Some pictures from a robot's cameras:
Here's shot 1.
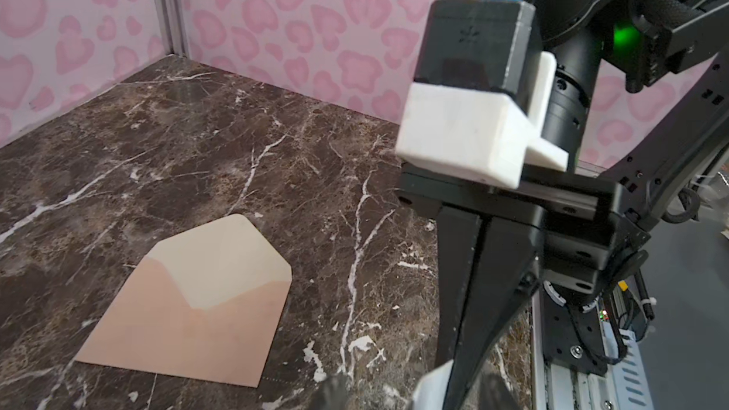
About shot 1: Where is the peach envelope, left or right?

left

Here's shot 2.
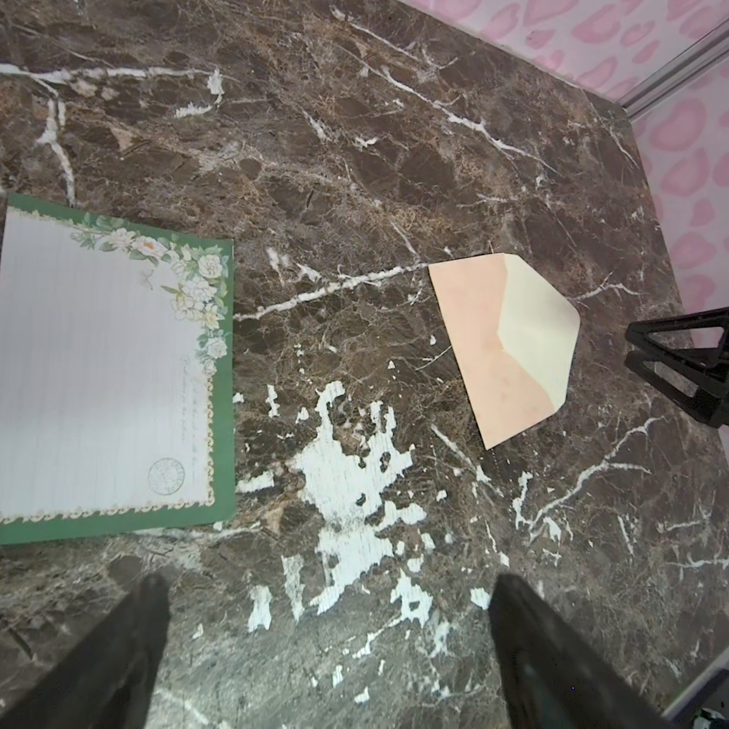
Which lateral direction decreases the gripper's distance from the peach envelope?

right

